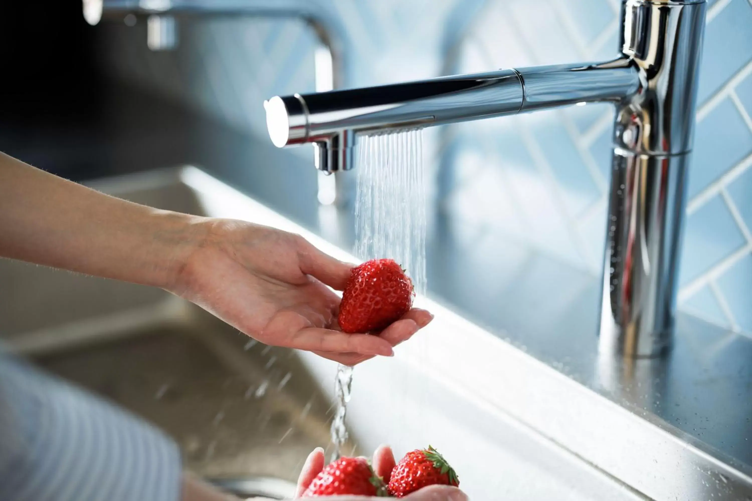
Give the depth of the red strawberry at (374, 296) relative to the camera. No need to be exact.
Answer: About 72 cm.
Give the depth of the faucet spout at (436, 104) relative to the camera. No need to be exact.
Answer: About 66 cm.
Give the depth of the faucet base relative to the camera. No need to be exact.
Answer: About 75 cm.
